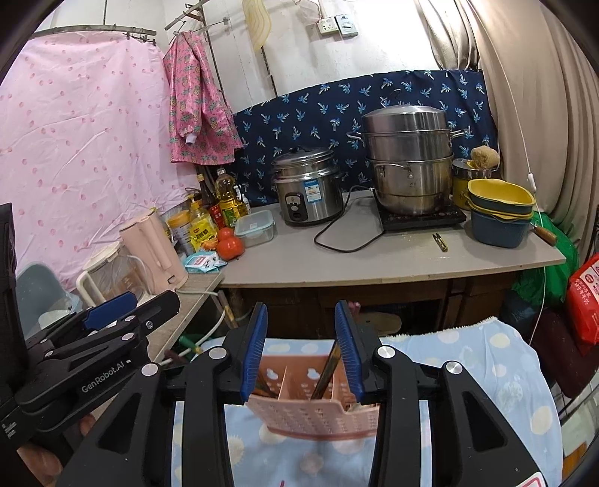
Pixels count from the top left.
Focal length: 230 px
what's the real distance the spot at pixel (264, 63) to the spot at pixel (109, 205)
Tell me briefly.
Somewhere around 94.9 centimeters.
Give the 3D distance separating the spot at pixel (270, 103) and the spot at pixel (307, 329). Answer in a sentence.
I get 97.8 centimeters.
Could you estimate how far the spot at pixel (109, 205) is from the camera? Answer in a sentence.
The spot at pixel (109, 205) sits about 60.9 centimeters away.
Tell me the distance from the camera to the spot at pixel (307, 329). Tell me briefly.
Somewhere near 86.9 centimeters.
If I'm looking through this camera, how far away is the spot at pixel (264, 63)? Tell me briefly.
About 85.8 centimeters from the camera.
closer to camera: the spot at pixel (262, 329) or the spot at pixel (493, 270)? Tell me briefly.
The spot at pixel (262, 329).
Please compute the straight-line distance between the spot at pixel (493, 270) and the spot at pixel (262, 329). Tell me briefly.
Somewhere around 59.0 centimeters.
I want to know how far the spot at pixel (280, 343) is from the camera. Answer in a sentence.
I'd say 46.6 centimeters.
